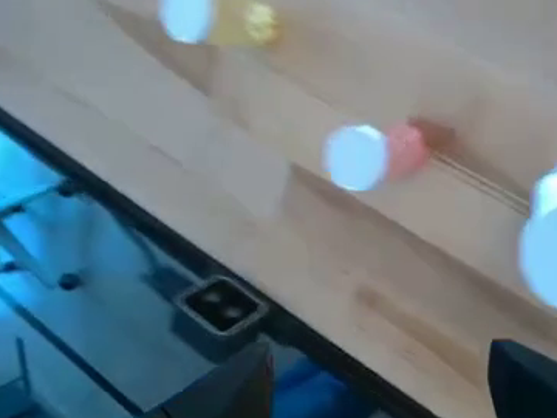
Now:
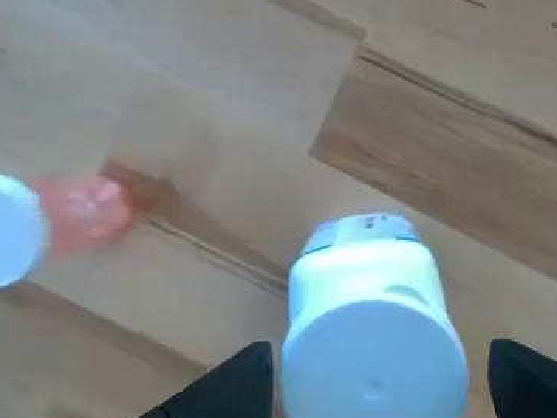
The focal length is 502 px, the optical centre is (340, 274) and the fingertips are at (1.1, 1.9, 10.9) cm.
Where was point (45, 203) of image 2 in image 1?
[387, 142]
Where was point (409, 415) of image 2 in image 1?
out of view
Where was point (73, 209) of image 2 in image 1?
[396, 147]
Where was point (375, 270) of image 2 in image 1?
out of view
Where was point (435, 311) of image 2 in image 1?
out of view
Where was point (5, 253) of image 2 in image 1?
[365, 171]
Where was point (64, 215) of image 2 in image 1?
[393, 151]
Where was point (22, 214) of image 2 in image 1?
[377, 148]
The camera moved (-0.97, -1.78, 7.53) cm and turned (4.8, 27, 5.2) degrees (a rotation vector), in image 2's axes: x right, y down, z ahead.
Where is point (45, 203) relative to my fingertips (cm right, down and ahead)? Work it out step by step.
Same point in image 1: (387, 142)
Lens distortion: small
Without the rotation = (387, 142) rotated by (-4.8, -27, -5.2) degrees = (131, 186)
Shift in x = 131 − 45 = 86 px
Pixels from centre = 131 − 340 = -209 px
Depth = (focal length × move right − pixels from centre × move ahead) ÷ shift = (502 × (-0.97) − (-209) × 7.53) ÷ 86 = (-486.94 − (-1573.77)) ÷ 86 = 1086.83 ÷ 86 = 12.6 cm
Right of the camera = (x − centre x) × depth ÷ focal length = (45 − 340) × 12.6 ÷ 502 = -7.4 cm
Down from the camera = (y − centre y) × depth ÷ focal length = (203 − 274) × 12.6 ÷ 502 = -1.8 cm
From the fingertips = (right, down, depth) − fingertips = (-7.4, -1.8, 12.6) − (1.1, 1.9, 10.9) = (-8.5, -3.7, 1.7) cm
Would closing now pinch that exact spot? no
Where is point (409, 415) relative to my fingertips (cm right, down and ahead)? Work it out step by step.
Same point in image 1: out of view, so can't triangulate
Depth ≈ 10.0 cm
Right of the camera = (x − centre x) × depth ÷ focal length = (409 − 340) × 10.0 ÷ 502 = 1.4 cm
Down from the camera = (y − centre y) × depth ÷ focal length = (415 − 274) × 10.0 ÷ 502 = 2.8 cm
From the fingertips = (right, down, depth) − fingertips = (1.4, 2.8, 10.0) − (1.1, 1.9, 10.9) = (0.3, 0.9, -0.9) cm
Would closing now pinch that exact spot? yes
